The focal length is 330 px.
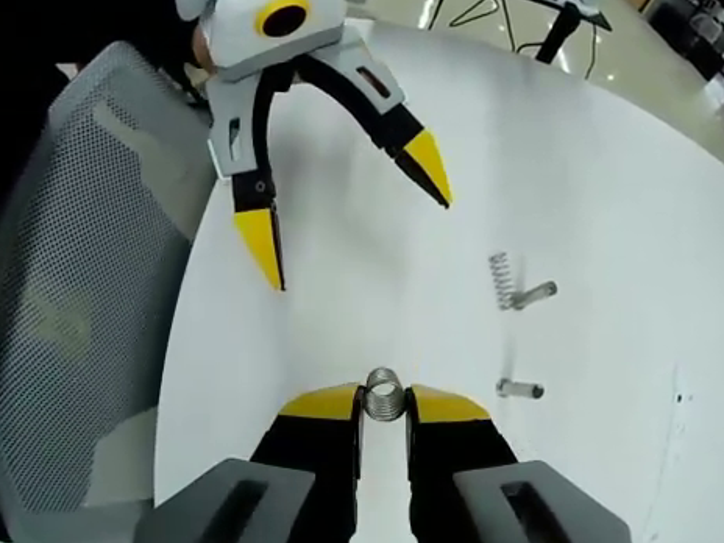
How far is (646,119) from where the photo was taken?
374 mm

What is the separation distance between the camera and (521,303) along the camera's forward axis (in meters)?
0.264

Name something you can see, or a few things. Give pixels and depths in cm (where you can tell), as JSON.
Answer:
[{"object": "mesh chair", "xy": [69, 317]}, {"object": "held spring", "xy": [383, 395], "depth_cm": 12.3}]

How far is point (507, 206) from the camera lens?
306mm

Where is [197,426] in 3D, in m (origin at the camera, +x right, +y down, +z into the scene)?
(-0.142, 0.136, 0.239)

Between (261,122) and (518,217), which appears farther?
(518,217)

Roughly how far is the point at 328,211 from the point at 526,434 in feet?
0.900

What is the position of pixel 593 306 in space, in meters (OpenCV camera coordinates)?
(0.238, 0.041, 0.281)

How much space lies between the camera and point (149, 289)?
0.265 m

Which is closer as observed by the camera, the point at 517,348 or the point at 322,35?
the point at 322,35

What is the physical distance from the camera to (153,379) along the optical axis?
0.300 m

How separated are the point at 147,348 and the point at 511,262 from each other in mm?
366

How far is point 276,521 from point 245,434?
229 mm

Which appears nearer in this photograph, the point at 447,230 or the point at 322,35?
the point at 322,35

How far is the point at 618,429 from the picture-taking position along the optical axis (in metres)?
0.245

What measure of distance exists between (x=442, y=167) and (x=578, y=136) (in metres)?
0.302

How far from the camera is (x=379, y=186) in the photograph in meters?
0.305

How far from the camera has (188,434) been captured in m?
0.236
